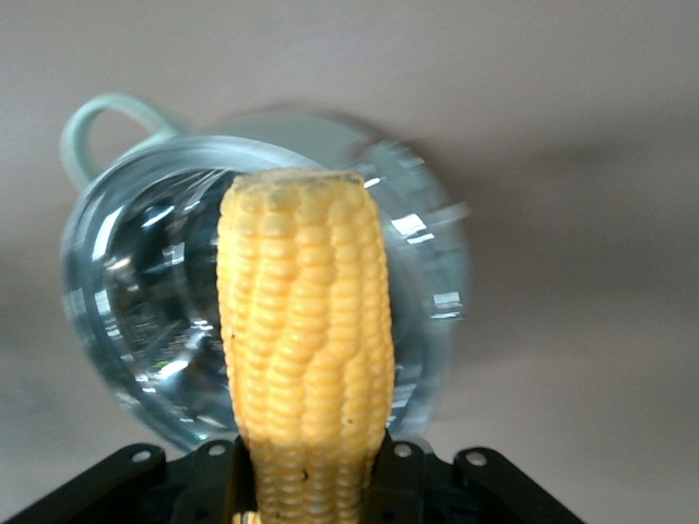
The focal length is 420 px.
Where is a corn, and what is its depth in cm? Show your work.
Position in the image: (304, 305)
Opposite edges: (225, 354), (391, 341)
Size in the image = √((391 - 225)² + (354 - 341)²) = 167 px
Physical size ≈ 4.6 cm
Depth = focal length × physical size / size in the image = 420 × 4.6 / 167 = 11.6 cm
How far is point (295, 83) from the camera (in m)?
0.32
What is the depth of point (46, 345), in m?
0.49
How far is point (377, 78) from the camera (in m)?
0.30
